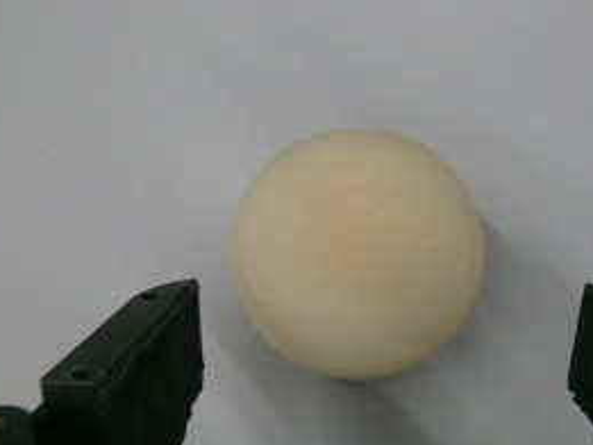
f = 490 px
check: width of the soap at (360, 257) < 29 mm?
no
